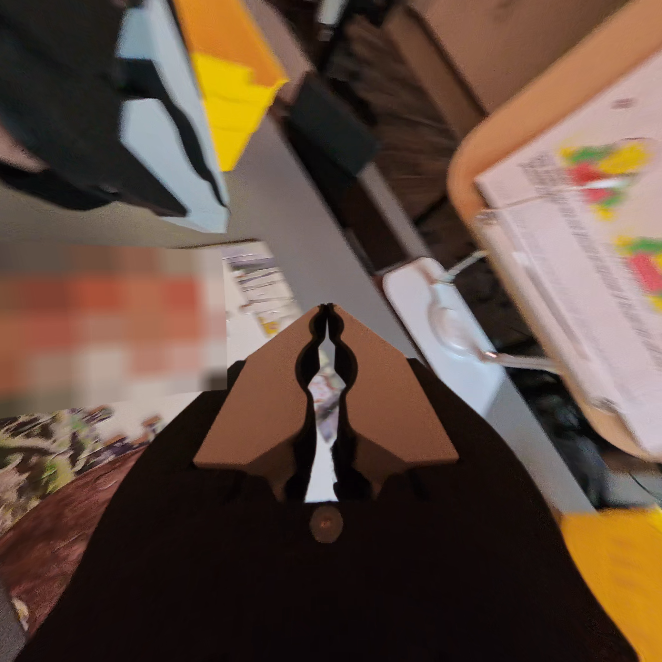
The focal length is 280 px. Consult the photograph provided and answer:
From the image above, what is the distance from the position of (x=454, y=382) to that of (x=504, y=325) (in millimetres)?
2312

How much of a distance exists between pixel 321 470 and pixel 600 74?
14.73 inches

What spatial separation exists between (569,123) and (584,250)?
0.335 ft

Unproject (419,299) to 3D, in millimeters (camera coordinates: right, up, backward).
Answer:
(125, 45, -392)

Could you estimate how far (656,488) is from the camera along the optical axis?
91.50 inches

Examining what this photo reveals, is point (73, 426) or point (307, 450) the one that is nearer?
point (307, 450)

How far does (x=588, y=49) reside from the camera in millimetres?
213

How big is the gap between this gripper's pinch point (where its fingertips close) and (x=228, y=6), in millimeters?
275

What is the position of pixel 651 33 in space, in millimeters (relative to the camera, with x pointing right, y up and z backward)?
(229, 212, -198)

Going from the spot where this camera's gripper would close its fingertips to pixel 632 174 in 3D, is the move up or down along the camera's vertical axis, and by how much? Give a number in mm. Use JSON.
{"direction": "up", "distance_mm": 107}

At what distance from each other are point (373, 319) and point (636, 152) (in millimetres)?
247

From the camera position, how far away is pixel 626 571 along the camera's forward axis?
0.298 meters

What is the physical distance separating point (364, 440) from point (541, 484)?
471 mm

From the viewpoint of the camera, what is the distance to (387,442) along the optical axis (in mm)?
68

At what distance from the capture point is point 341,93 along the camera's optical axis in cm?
201.0

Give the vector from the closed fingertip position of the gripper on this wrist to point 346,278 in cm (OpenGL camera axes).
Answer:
(2.0, 4.9, -17.3)

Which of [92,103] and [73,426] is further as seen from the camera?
[73,426]

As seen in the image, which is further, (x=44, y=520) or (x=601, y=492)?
(x=601, y=492)

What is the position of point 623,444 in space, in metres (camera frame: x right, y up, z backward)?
(0.263, -0.102, -0.249)

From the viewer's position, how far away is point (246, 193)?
0.948 feet

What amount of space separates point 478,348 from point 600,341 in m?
0.186

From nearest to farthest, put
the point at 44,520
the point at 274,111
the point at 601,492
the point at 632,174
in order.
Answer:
the point at 44,520
the point at 632,174
the point at 274,111
the point at 601,492

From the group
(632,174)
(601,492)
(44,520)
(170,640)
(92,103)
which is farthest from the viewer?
(601,492)

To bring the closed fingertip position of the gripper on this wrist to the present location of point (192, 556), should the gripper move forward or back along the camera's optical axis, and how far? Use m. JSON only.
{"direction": "back", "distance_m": 0.107}

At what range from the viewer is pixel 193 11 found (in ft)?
0.821

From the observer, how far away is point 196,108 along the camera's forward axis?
124mm

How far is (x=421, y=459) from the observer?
0.065 m
